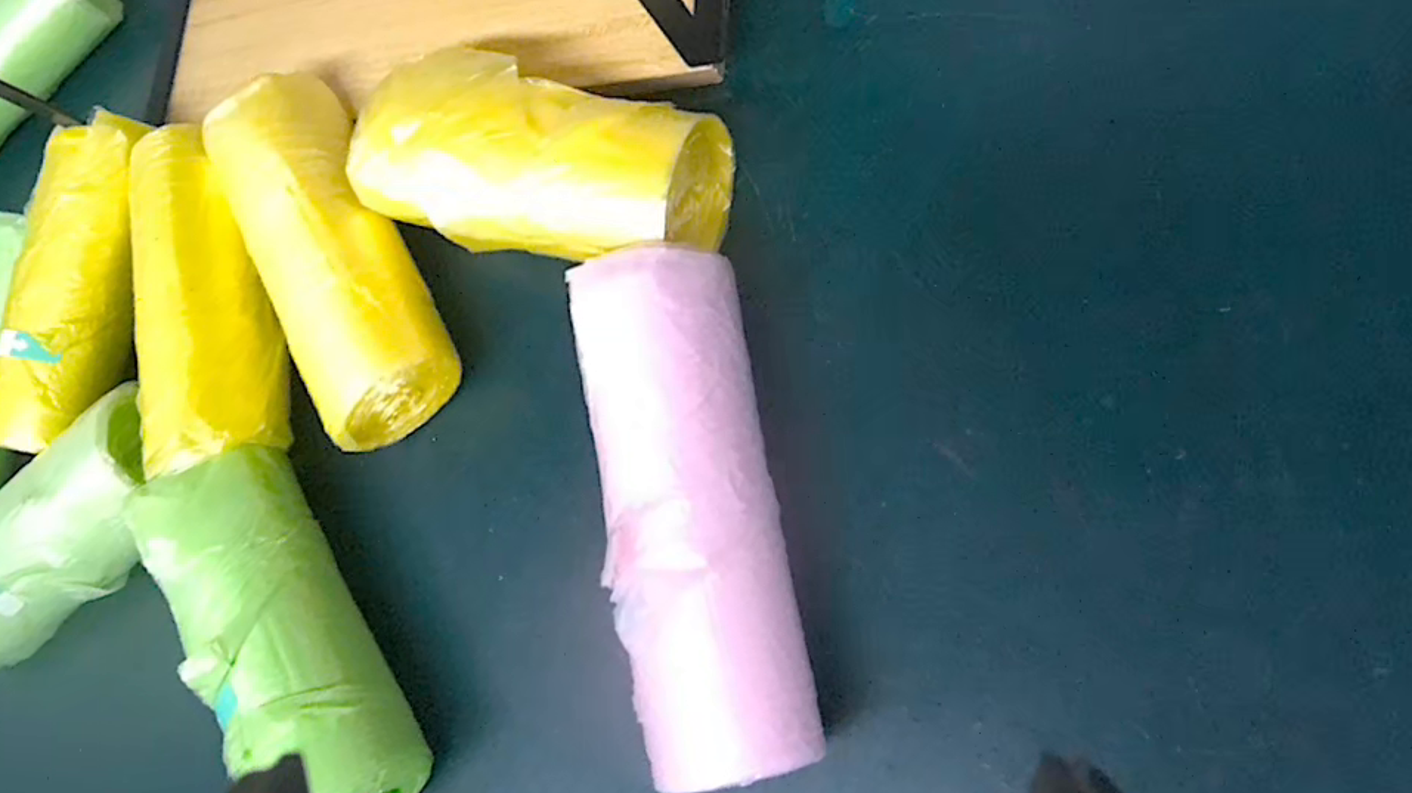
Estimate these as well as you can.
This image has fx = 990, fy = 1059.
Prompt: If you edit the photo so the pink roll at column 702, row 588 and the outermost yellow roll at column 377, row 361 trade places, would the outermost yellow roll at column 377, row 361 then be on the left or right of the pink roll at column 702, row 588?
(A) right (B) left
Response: A

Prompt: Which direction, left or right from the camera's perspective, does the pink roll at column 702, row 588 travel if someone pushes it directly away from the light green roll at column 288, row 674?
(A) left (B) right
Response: B

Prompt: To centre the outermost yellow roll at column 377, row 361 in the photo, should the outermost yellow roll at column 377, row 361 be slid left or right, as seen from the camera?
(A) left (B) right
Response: B

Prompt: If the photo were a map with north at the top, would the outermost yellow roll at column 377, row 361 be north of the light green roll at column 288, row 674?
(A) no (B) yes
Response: B

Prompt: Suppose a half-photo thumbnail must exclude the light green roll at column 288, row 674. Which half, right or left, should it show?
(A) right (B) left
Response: A

